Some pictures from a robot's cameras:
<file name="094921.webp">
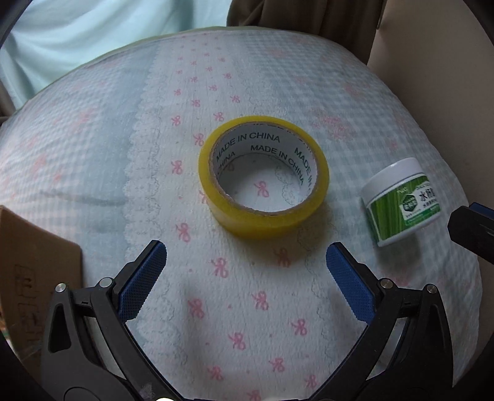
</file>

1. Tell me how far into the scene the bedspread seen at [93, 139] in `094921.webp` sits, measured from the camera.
18 centimeters
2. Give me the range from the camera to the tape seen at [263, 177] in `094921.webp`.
16 centimeters
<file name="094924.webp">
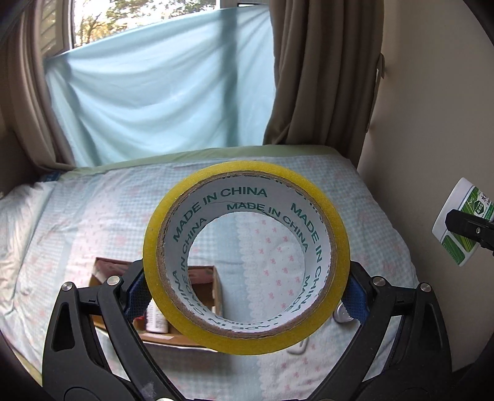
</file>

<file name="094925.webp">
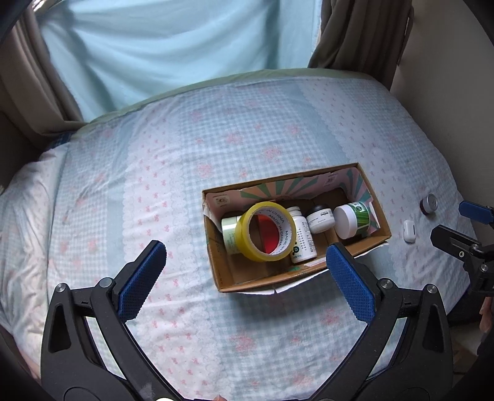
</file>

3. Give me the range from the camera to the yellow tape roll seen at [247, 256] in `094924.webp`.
47 centimeters
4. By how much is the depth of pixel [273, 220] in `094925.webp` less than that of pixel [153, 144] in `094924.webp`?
54 centimeters
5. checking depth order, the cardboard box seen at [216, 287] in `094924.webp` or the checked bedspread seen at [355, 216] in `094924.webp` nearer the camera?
the cardboard box
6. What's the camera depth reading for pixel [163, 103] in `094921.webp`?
21 centimeters
